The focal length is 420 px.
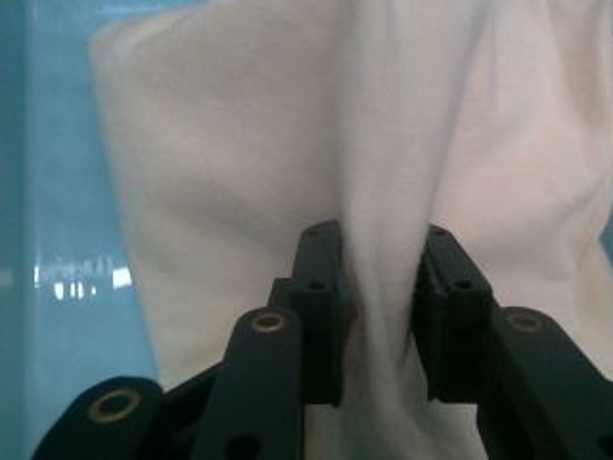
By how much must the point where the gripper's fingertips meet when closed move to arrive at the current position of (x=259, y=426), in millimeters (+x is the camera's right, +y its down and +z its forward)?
(-23, 16, -62)

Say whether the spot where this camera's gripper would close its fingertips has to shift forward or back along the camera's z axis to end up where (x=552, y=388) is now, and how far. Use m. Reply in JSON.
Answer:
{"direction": "back", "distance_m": 0.061}

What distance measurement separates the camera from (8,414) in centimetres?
11.3

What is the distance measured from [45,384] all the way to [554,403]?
128 mm

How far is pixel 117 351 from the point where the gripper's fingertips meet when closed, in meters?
0.08

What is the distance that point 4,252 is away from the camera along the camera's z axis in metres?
0.12

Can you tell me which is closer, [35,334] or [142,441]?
[142,441]

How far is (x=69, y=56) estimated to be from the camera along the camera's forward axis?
0.482 ft

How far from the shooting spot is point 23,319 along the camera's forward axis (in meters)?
0.12

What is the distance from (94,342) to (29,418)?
25mm

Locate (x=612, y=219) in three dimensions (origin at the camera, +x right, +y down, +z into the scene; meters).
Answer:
(0.108, -0.004, 0.139)

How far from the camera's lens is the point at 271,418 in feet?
0.17

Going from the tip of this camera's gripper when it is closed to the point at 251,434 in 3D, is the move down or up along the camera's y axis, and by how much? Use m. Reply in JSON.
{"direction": "down", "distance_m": 0.017}

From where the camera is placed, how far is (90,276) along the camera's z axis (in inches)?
5.12

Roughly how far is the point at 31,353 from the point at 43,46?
3.96 inches

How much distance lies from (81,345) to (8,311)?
0.068ft

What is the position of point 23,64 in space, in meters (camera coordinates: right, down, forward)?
(-0.093, -0.055, 0.142)

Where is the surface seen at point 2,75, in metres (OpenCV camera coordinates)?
(-0.091, -0.046, 0.130)

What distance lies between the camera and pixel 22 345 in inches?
4.80

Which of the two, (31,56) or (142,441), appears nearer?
(142,441)

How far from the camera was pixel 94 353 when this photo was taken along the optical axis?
0.12 m

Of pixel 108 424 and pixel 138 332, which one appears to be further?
pixel 138 332

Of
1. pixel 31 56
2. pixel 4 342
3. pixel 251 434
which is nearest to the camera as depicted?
pixel 251 434

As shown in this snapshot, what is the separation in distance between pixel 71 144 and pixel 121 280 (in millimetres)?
48

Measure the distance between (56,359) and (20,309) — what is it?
1.7cm

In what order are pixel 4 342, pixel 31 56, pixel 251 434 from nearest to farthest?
pixel 251 434 → pixel 4 342 → pixel 31 56

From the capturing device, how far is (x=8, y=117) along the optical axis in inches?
5.11
